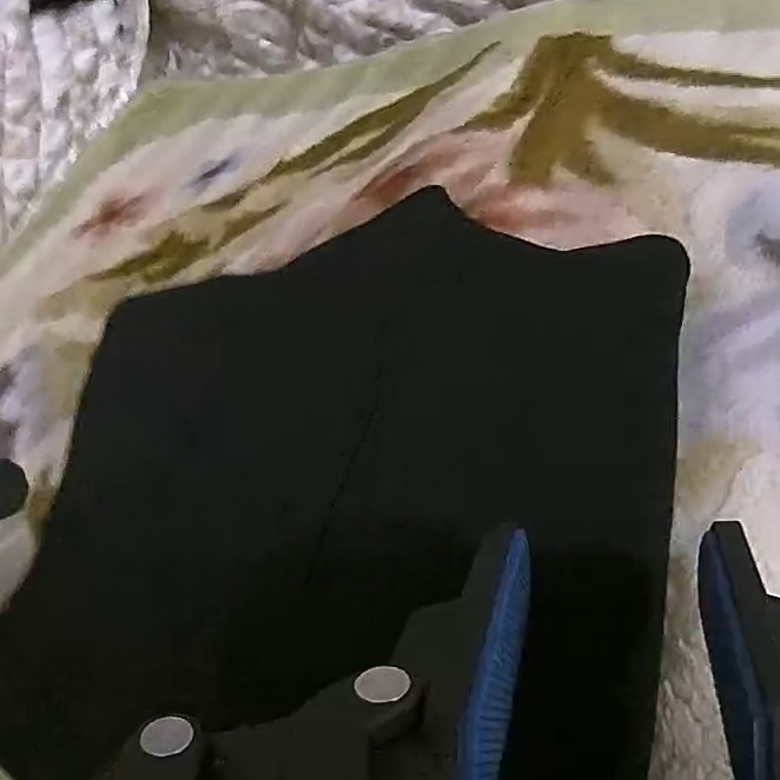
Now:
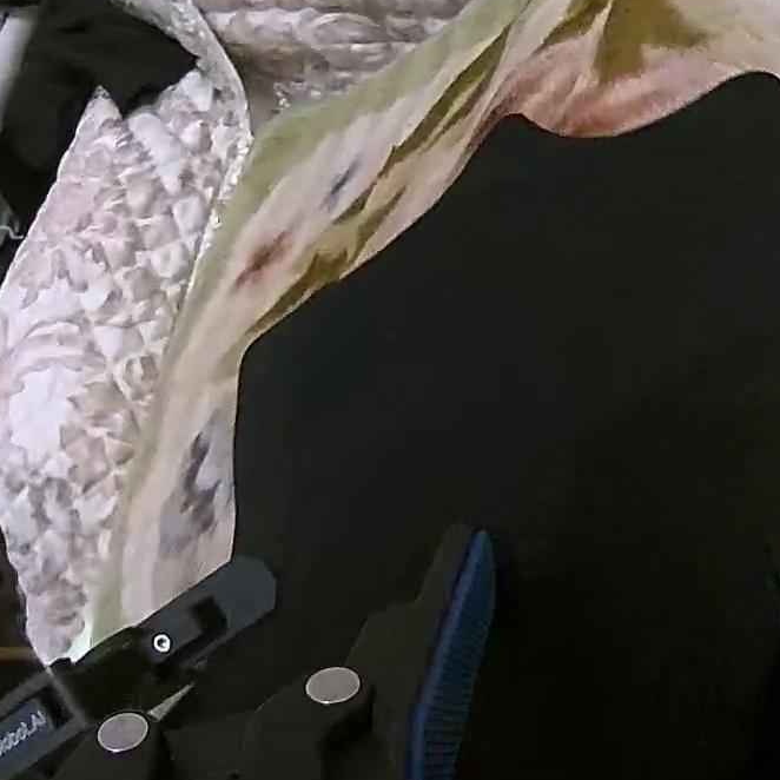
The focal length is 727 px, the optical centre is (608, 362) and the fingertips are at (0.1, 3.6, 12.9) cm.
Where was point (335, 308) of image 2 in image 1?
[236, 300]
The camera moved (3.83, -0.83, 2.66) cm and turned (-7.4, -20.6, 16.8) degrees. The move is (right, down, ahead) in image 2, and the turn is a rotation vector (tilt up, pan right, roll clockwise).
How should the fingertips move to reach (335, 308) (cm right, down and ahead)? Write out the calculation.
In image 1: (236, 300)
Lens distortion: too large to triangulate
Depth ≈ 22.4 cm
Right of the camera ≈ -8.9 cm
Down from the camera ≈ -1.8 cm
Offset = (right, down, depth) - fingertips = (-8.9, -1.8, 22.4) - (0.1, 3.6, 12.9) = (-9.0, -5.4, 9.5) cm
Between the fingers? no
